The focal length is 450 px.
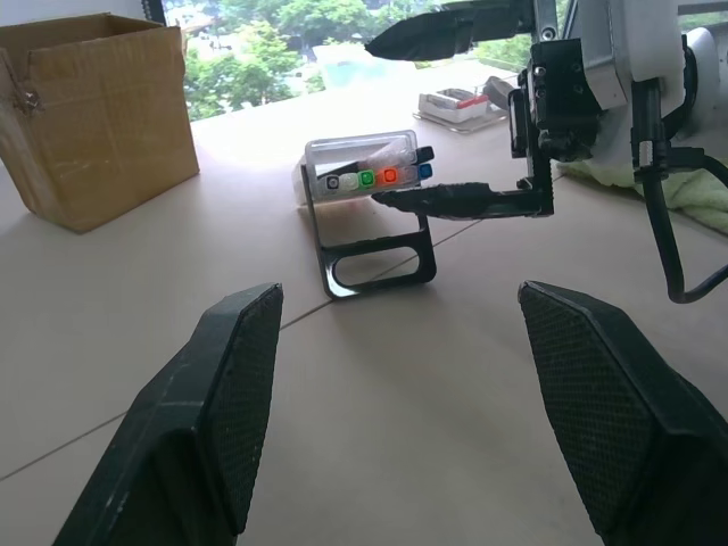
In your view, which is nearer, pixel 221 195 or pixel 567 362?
pixel 567 362

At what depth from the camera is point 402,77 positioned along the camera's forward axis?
68.6 cm

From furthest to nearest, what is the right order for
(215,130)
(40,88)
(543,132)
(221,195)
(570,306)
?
(215,130), (221,195), (40,88), (543,132), (570,306)

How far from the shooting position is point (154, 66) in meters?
0.348

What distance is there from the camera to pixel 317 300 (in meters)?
0.299

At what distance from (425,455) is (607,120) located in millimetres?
171

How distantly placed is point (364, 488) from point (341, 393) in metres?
0.053

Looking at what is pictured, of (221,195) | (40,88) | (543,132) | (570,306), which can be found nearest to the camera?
(570,306)

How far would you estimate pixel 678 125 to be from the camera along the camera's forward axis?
193 mm

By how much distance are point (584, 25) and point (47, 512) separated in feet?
0.940

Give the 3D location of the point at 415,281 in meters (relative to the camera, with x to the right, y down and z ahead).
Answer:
(0.033, 0.003, 0.300)

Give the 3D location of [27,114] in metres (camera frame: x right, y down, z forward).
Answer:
(-0.226, -0.109, 0.293)

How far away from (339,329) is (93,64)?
0.838 feet

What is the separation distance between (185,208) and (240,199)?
4.9 cm

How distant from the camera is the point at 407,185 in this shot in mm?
264

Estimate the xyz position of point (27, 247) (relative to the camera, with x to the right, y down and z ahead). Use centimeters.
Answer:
(-27.6, -2.5, 35.9)

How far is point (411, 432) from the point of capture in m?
0.221

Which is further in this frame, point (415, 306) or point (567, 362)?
point (415, 306)

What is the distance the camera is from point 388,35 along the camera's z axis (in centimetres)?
21.5

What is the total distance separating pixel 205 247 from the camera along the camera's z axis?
35.4 cm

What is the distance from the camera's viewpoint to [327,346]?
0.268 m

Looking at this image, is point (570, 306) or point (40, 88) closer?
point (570, 306)

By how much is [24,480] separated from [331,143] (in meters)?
0.234
